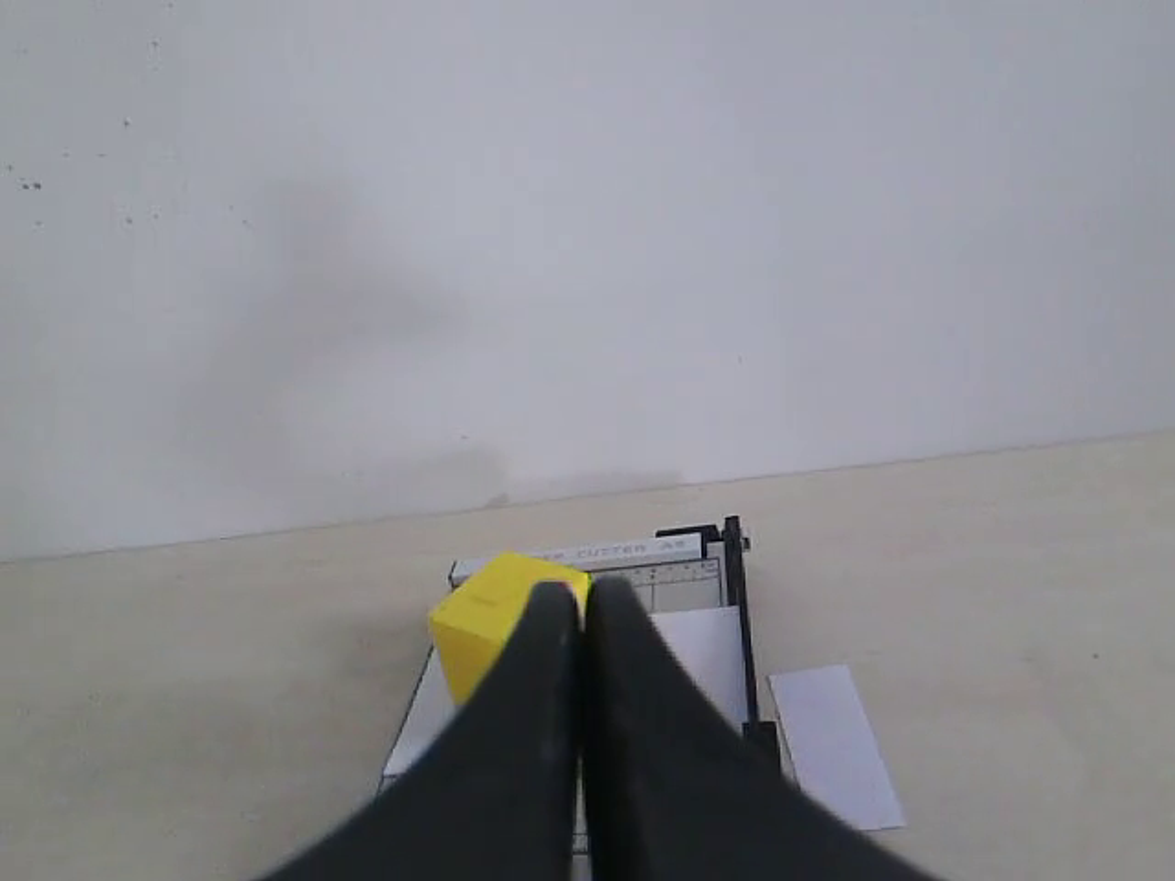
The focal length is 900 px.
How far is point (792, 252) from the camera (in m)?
0.618
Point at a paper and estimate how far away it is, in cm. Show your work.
Location: (830, 738)
Opposite edges: (794, 766), (873, 737)
Apparent span = √((873 − 794)² + (766 − 737)²) = 84 px
Actual span ≈ 4.3 cm
Distance from the camera = focal length × actual span / apparent span = 900 × 4.3 / 84 = 46.1 cm
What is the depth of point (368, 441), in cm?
72.1
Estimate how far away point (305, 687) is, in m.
0.578
